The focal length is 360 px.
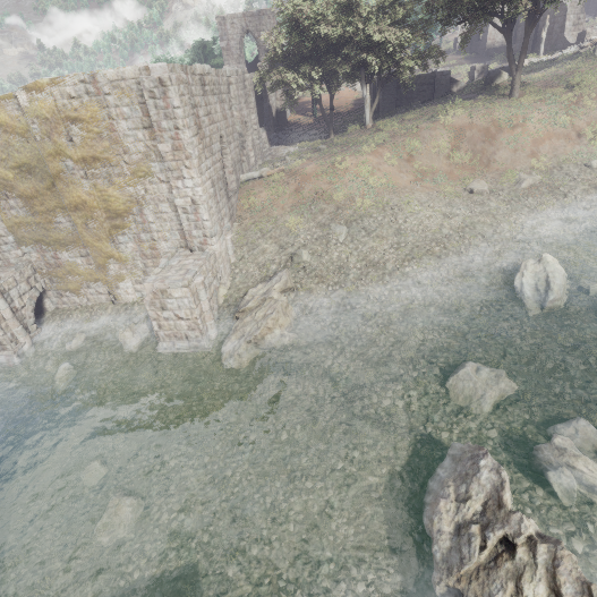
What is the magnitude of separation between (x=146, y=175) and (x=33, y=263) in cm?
788

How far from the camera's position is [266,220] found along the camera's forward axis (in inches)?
794

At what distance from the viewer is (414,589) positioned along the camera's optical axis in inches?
293

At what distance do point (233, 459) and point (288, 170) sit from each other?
17627mm

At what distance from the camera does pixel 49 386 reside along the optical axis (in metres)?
15.1

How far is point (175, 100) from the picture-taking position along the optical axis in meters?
13.6

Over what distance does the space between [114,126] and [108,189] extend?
8.63 ft

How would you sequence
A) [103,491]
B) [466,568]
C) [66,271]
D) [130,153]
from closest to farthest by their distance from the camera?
[466,568]
[103,491]
[130,153]
[66,271]

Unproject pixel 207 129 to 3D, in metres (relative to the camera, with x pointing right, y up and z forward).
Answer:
(-4.26, 7.89, 17.18)

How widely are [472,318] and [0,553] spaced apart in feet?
55.1

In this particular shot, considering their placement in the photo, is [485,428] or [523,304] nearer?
[485,428]

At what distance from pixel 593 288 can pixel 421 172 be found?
1157cm

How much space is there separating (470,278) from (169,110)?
1372 centimetres

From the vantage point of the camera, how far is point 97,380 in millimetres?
14931

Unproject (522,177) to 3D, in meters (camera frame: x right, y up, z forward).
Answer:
(12.58, 6.77, 20.70)

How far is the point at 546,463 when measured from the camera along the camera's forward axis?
8.66 meters

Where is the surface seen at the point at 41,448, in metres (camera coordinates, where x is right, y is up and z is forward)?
(-9.28, -5.41, 12.82)

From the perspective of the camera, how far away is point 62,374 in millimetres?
15183

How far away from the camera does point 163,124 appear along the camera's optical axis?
13977 mm

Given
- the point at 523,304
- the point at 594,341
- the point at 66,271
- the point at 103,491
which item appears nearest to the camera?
the point at 103,491

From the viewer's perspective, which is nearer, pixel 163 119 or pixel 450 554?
pixel 450 554

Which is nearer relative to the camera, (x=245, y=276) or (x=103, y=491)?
(x=103, y=491)

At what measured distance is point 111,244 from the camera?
54.7 ft
